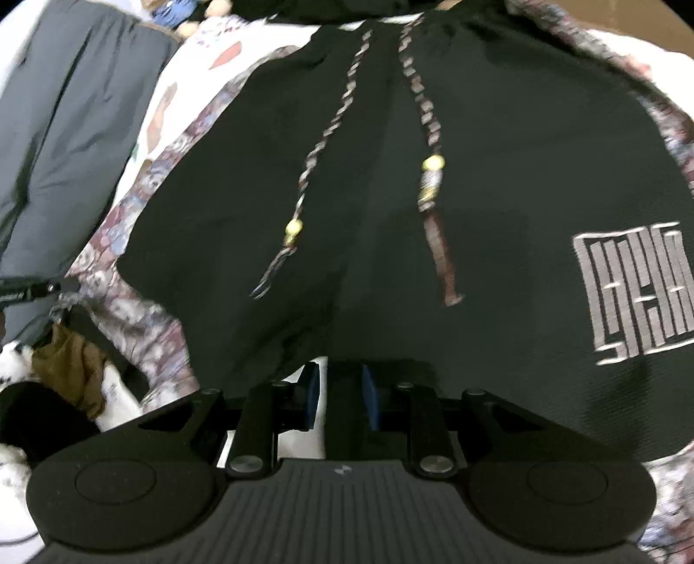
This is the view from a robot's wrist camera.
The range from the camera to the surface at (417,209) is 22 centimeters.
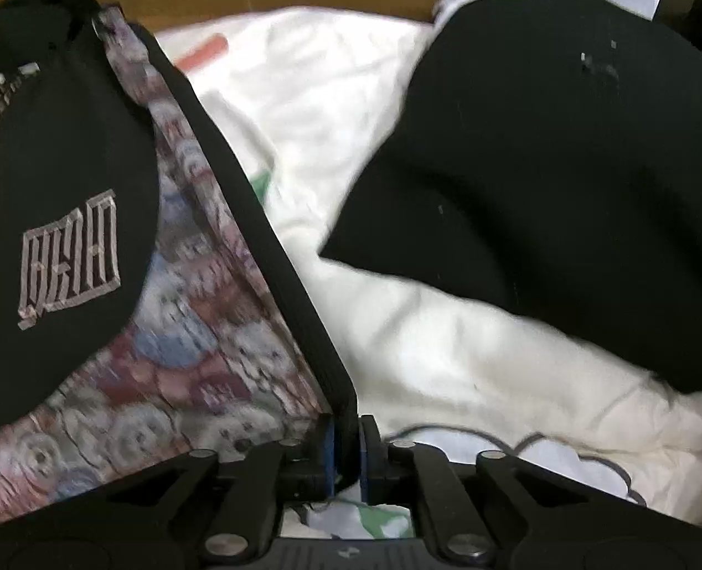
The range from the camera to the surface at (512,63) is 20 centimeters.
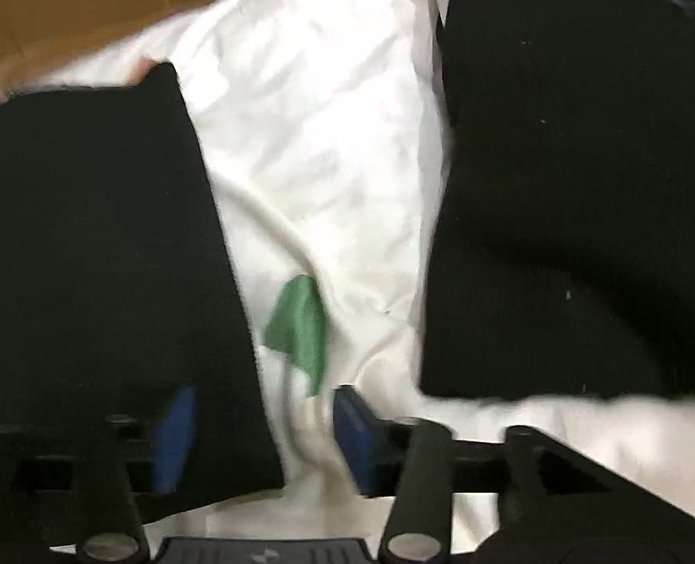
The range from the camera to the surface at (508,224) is 18 centimeters.
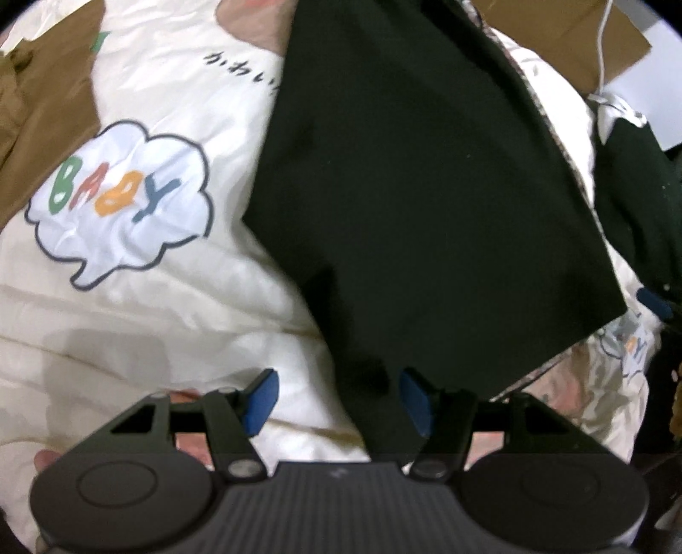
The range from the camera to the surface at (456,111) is 24 centimeters.
